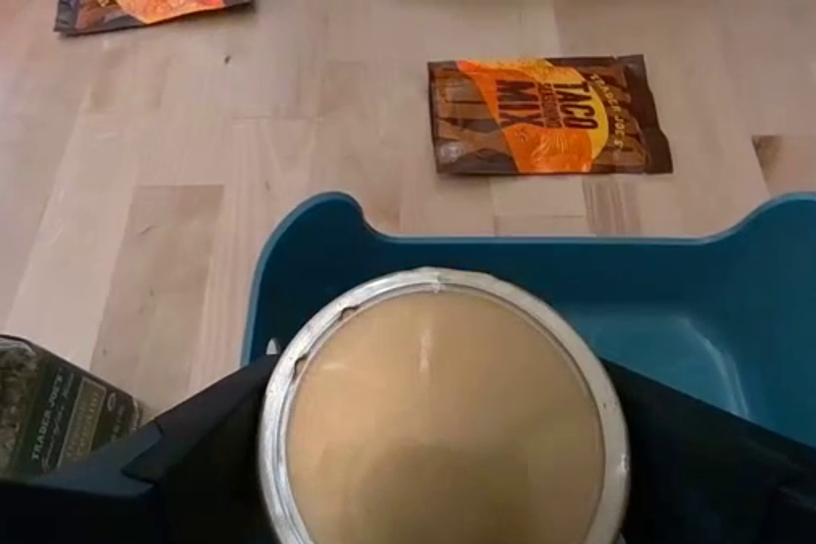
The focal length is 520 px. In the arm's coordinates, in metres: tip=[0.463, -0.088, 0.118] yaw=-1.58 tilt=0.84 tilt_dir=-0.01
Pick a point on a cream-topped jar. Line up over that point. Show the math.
Cream-topped jar: pixel (441, 428)
Where the gripper would land: (425, 385)
Error right in the image ≈ 0.000 m
Error up in the image ≈ -0.015 m
Image right, in the arm's axes = (cos(yaw), sin(yaw)) = (cos(-1.58), sin(-1.58)) = (-0.009, -1.000)
Image up, in the arm's axes = (-sin(yaw), cos(yaw)) = (1.000, -0.009)
Move = error right × image right + error up × image up = 0.000 × (-0.009, -1.000) + (-0.015) × (1.000, -0.009) = (-0.015, 0.000) m
New position = tip + move = (0.463, -0.088) + (-0.015, 0.000) = (0.448, -0.088) m
Distance to move = √((-0.015)² + 0.000²) = 0.015 m
Already lined up (within 0.02 m)? 0.015 < 0.02, so yes
